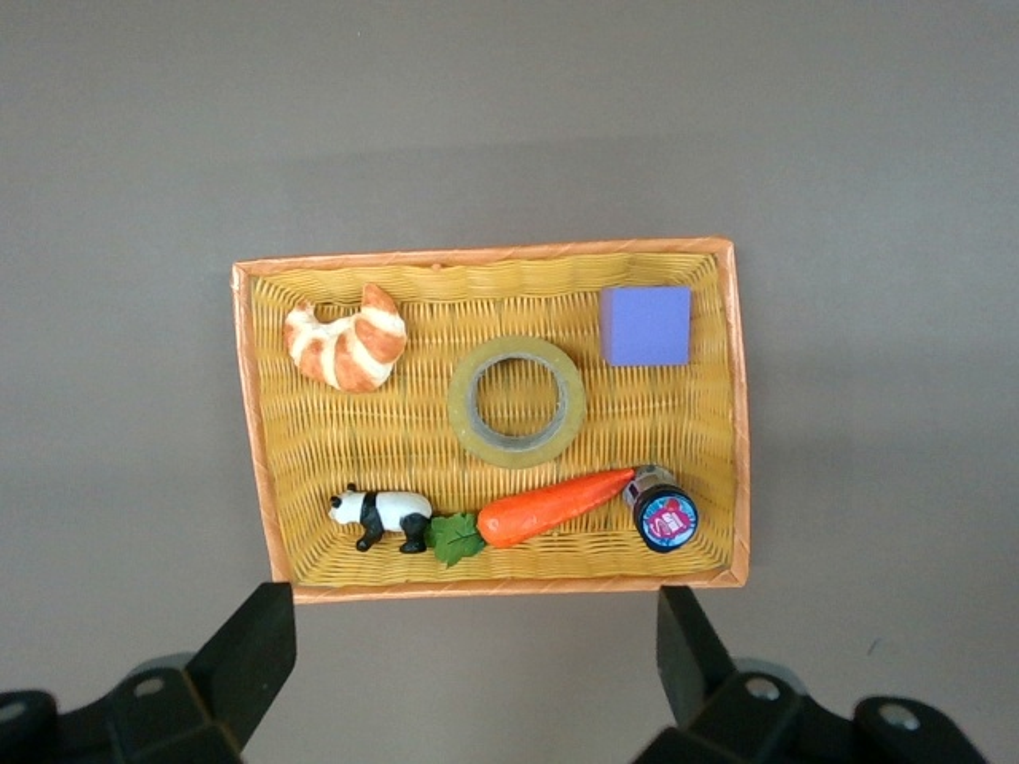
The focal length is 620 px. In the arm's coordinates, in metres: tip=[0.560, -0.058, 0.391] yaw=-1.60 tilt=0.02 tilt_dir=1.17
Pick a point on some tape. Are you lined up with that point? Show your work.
Tape: pixel (515, 452)
Spot straight below the gripper: (510, 422)
Gap right in the image ≈ 0.005 m
Gap up in the image ≈ -0.019 m
Image right, in the arm's axes = (cos(yaw), sin(yaw)) = (cos(-1.60), sin(-1.60)) = (-0.029, -1.000)
Image up, in the arm's axes = (-sin(yaw), cos(yaw)) = (1.000, -0.029)
Move = gap right * image right + gap up * image up = 0.005 * (-0.029, -1.000) + (-0.019) * (1.000, -0.029) = (-0.019, -0.004) m
Goal = tip + move = (0.560, -0.058) + (-0.019, -0.004) = (0.541, -0.062) m
Distance to move = sqrt((-0.019)^2 + (-0.004)^2) = 0.019 m
Lined up (within 0.02 m)? 0.019 < 0.02, so yes
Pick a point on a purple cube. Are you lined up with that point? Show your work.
Purple cube: pixel (645, 319)
Spot straight below the gripper: (510, 422)
Gap right in the image ≈ 0.107 m
Gap up in the image ≈ 0.088 m
Image right, in the arm's axes = (cos(yaw), sin(yaw)) = (cos(-1.60), sin(-1.60)) = (-0.029, -1.000)
Image up, in the arm's axes = (-sin(yaw), cos(yaw)) = (1.000, -0.029)
Move = gap right * image right + gap up * image up = 0.107 * (-0.029, -1.000) + 0.088 * (1.000, -0.029) = (0.085, -0.110) m
Goal = tip + move = (0.560, -0.058) + (0.085, -0.110) = (0.645, -0.168) m
Distance to move = sqrt(0.085^2 + (-0.110)^2) = 0.139 m
Lined up (within 0.02 m)? 0.139 >= 0.02, so no
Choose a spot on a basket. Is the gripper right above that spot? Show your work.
Basket: pixel (677, 417)
Spot straight below the gripper: (510, 422)
Gap right in the image ≈ 0.147 m
Gap up in the image ≈ 0.002 m
Image right, in the arm's axes = (cos(yaw), sin(yaw)) = (cos(-1.60), sin(-1.60)) = (-0.029, -1.000)
Image up, in the arm's axes = (-sin(yaw), cos(yaw)) = (1.000, -0.029)
Move = gap right * image right + gap up * image up = 0.147 * (-0.029, -1.000) + 0.002 * (1.000, -0.029) = (-0.002, -0.147) m
Goal = tip + move = (0.560, -0.058) + (-0.002, -0.147) = (0.558, -0.205) m
Distance to move = sqrt((-0.002)^2 + (-0.147)^2) = 0.147 m
Lined up (within 0.02 m)? 0.147 >= 0.02, so no
